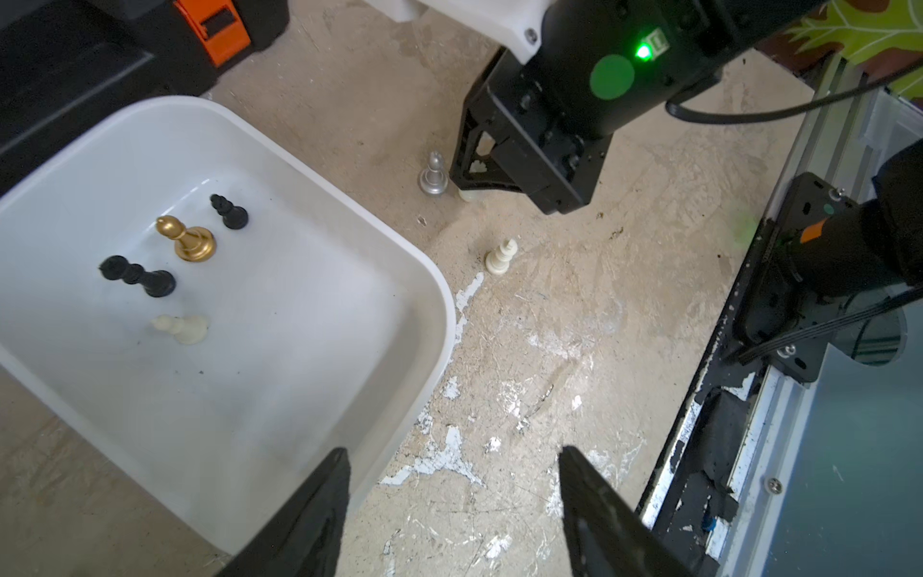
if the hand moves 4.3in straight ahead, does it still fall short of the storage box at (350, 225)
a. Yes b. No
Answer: a
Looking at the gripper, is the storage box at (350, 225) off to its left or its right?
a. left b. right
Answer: a
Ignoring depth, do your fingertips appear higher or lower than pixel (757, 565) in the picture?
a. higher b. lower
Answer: a
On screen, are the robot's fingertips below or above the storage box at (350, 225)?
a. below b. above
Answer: a
